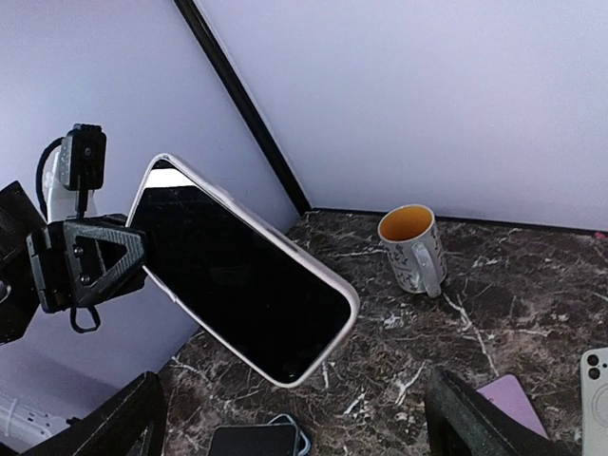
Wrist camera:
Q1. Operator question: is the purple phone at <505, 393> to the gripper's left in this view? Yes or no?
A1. No.

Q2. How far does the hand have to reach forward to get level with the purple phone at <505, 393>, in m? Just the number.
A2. 0.122

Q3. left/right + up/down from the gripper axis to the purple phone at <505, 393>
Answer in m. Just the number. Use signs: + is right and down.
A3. (0.249, 0.217)

